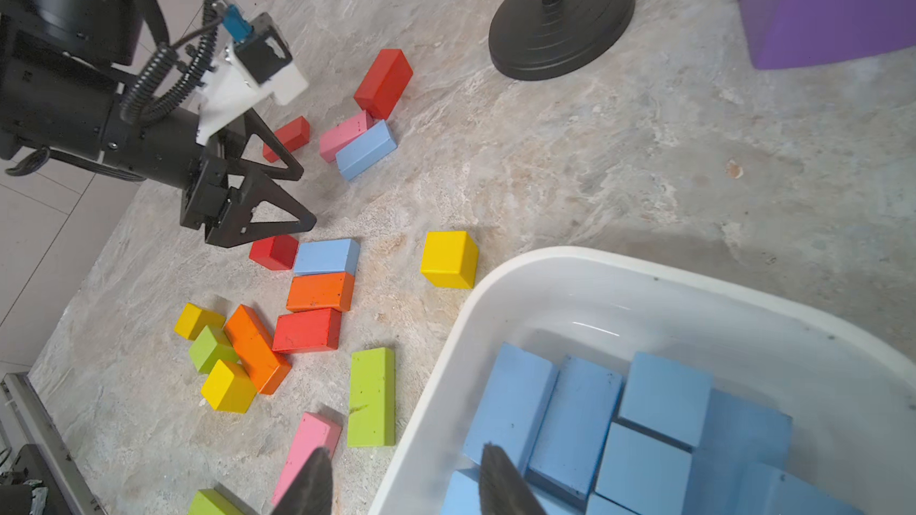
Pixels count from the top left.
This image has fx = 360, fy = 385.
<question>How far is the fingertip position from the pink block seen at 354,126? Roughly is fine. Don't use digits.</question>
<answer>Three hundred forty-four millimetres</answer>
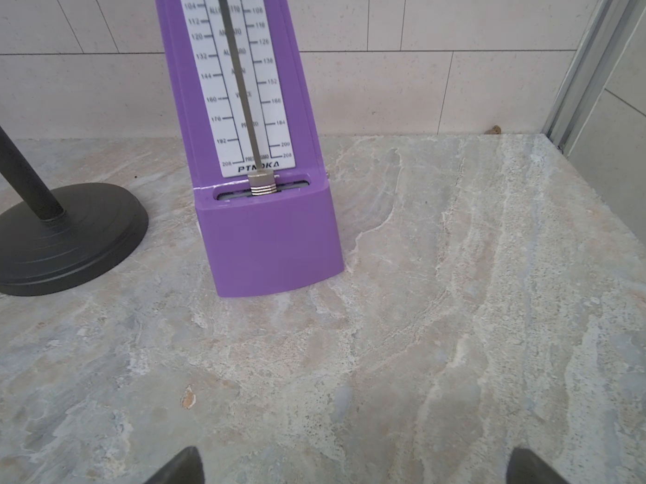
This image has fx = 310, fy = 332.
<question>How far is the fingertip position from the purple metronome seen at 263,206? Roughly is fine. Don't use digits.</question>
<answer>One hundred forty-seven millimetres</answer>
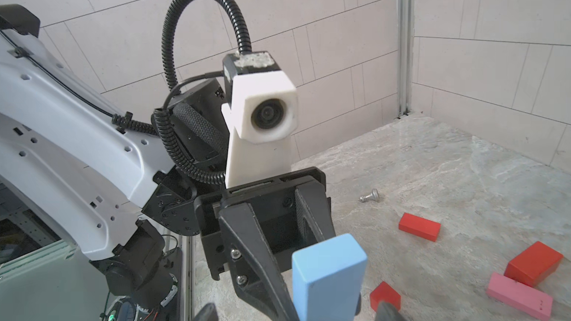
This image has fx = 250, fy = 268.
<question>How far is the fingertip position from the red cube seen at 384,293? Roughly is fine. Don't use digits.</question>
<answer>Two hundred ninety-six millimetres</answer>
